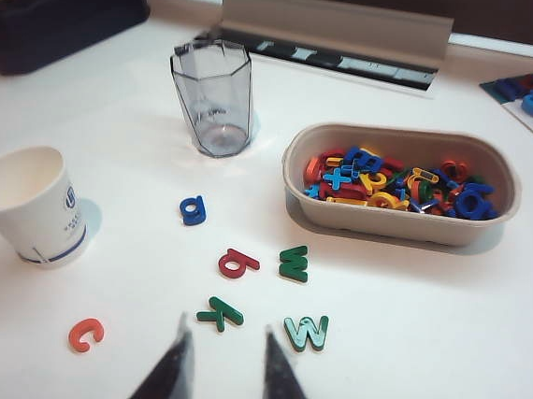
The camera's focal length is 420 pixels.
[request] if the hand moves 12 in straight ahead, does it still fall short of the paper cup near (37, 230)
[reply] Nope.
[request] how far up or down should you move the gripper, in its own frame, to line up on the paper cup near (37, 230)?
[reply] The gripper's vertical error to the paper cup near (37, 230), expressed in its own frame, is 5.0 in down.
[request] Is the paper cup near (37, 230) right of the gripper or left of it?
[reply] In the photo, the paper cup near (37, 230) is found to the left of the gripper.
